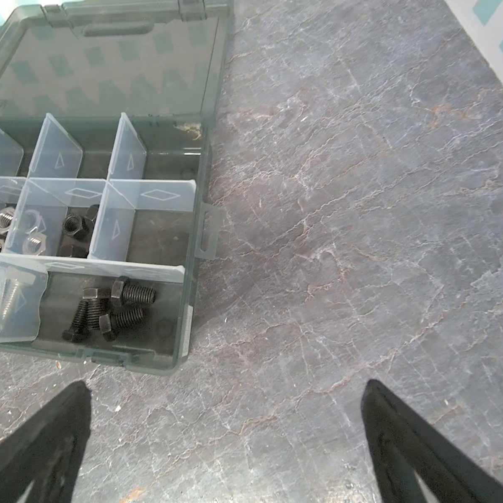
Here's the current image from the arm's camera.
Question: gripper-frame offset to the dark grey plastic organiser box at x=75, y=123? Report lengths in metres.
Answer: You'd move 0.139 m to the left, 0.061 m up and 0.223 m forward.

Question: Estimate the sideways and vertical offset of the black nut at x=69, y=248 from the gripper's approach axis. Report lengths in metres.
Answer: Aligning the claw with the black nut at x=69, y=248 in the gripper frame takes 0.150 m to the left and 0.043 m down.

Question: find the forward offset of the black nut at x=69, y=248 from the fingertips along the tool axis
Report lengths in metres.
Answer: That'd be 0.182 m.

